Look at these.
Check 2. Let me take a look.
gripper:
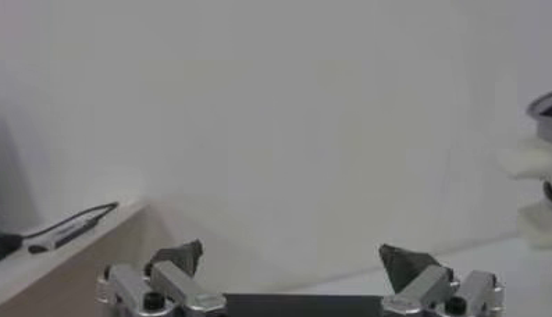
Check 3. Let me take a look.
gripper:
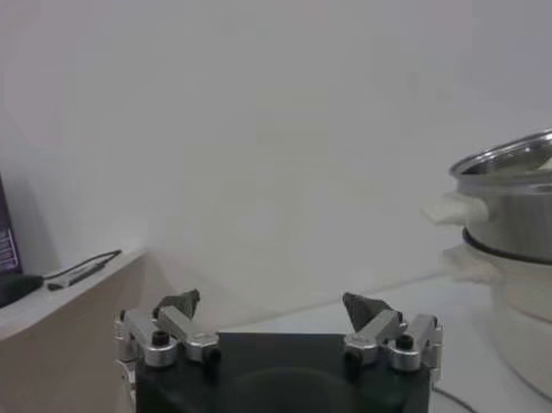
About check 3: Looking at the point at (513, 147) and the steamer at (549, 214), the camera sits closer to the steamer at (549, 214).
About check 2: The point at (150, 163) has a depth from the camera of 73.4 cm.
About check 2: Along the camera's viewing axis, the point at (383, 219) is 69.7 cm out.
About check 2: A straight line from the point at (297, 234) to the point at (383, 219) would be 13.4 cm long.
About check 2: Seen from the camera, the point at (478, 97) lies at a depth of 64.8 cm.
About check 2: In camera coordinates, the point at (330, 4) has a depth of 65.3 cm.
